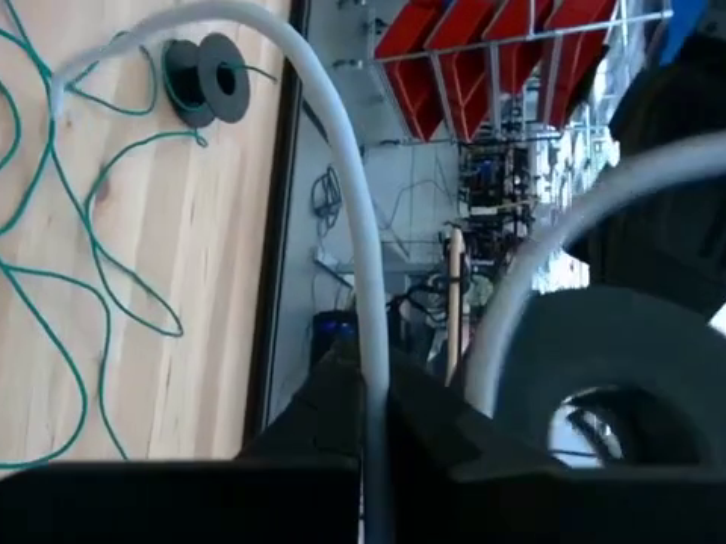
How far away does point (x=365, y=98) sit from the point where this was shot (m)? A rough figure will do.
3.5 m
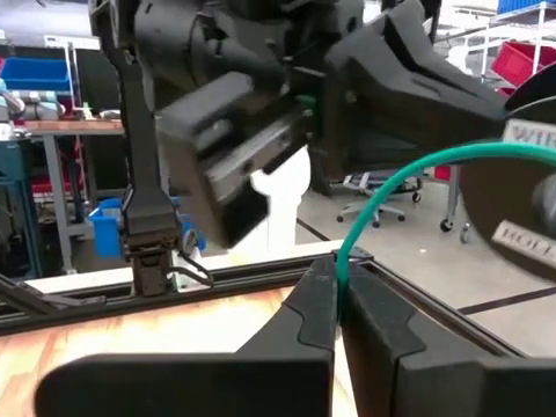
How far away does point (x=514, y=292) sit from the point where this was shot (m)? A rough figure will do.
2.1 m
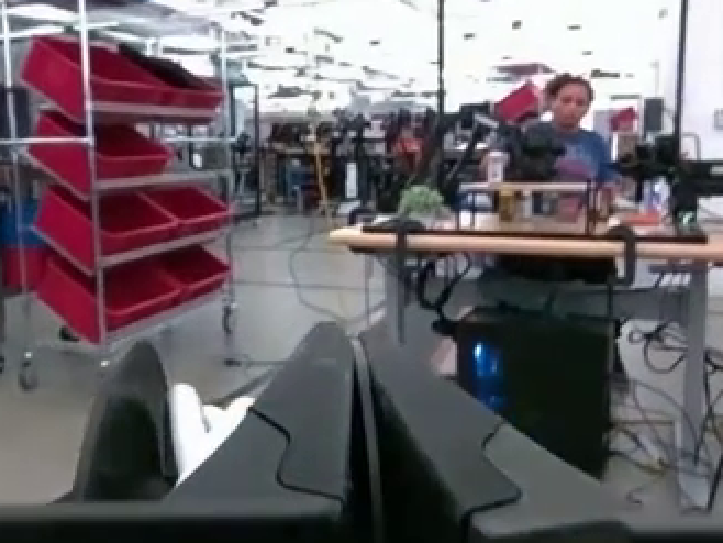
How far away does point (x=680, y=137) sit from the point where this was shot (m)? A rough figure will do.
2.4 m
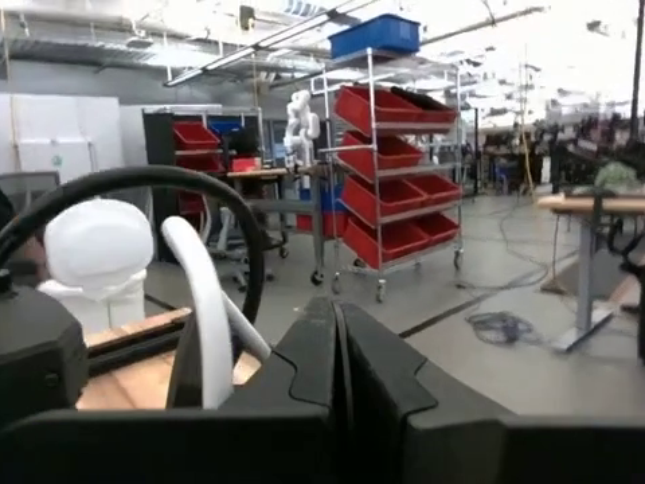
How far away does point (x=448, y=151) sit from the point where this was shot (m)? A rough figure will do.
3.7 m
